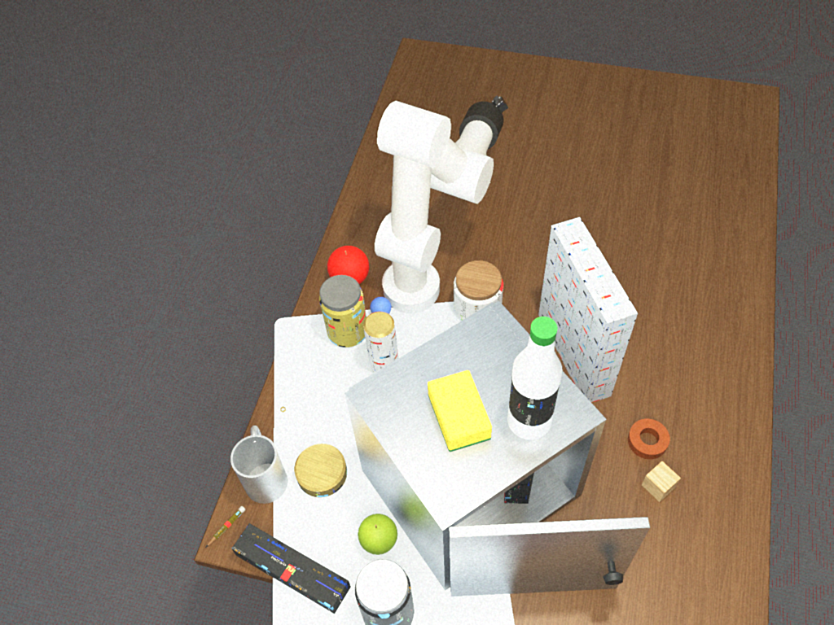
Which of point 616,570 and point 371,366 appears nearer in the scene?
point 616,570

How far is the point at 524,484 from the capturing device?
128.3 centimetres

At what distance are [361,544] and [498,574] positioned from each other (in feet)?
0.748

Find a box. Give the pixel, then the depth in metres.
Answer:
(585, 309), 1.319 metres

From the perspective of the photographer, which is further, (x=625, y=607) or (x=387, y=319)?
(x=387, y=319)

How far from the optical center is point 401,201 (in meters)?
1.393

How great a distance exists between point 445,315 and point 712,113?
2.595ft

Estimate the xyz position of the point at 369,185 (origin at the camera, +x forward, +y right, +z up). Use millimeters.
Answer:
(1772, -100, 268)

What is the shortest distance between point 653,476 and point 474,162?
0.588 metres

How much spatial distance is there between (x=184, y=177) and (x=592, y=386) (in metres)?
1.811

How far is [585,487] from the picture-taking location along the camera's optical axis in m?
1.380

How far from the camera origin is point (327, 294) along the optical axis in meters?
1.453

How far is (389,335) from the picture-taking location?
1.409 meters

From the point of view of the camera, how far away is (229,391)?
231.0 centimetres

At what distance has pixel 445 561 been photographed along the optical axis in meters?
1.180

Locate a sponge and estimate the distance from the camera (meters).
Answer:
[459,411], 1.120 meters

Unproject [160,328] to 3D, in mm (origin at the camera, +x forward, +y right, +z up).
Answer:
(2436, -741, -46)

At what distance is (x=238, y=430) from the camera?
88.28 inches

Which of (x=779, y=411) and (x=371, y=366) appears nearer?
(x=371, y=366)
